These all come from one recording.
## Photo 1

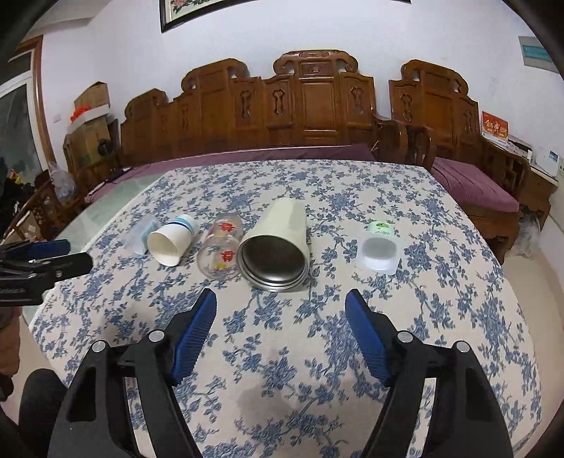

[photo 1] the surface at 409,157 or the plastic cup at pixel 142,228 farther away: the surface at 409,157
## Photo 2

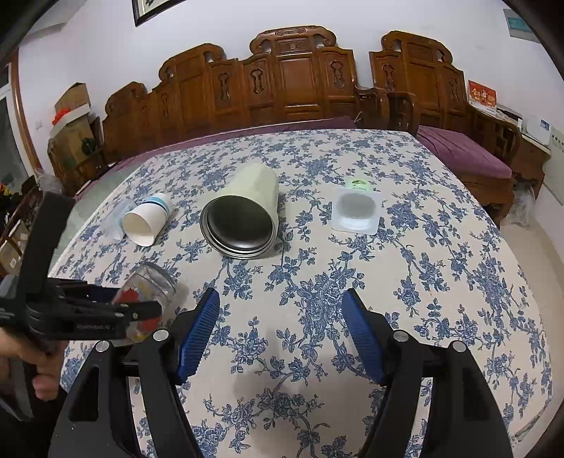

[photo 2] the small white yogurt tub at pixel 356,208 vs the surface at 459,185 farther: the surface at 459,185
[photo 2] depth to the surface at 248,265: 10.4 in
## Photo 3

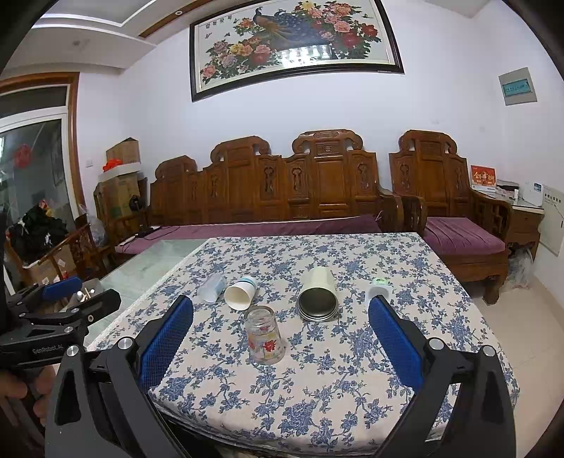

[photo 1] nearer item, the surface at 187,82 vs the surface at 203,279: the surface at 203,279
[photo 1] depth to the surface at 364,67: 37.9 in
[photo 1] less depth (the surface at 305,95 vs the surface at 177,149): the surface at 305,95
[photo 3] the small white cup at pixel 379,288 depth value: 17.8 in
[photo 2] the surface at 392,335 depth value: 2.7 in
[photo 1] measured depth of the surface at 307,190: 20.2 in
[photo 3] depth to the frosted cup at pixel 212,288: 21.7 in
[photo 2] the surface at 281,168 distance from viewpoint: 17.7 in
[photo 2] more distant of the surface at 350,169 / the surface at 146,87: the surface at 146,87
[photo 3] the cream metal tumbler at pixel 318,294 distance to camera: 18.7 in
